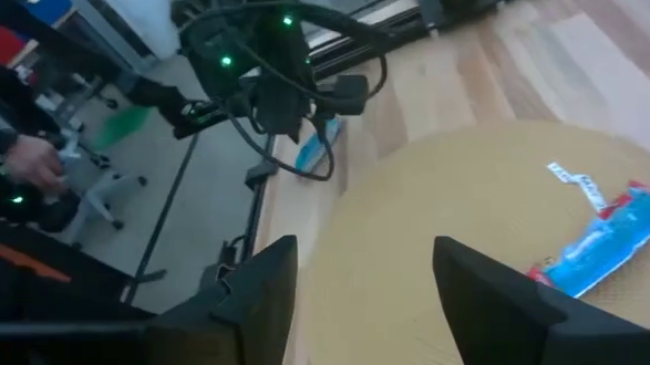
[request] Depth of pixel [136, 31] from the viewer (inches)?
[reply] roughly 150.7in
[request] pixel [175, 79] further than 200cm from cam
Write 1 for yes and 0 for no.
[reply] 1
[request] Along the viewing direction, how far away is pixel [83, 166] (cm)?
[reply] roughly 307.5cm
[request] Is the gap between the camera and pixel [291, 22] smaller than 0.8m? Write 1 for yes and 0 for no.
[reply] 1
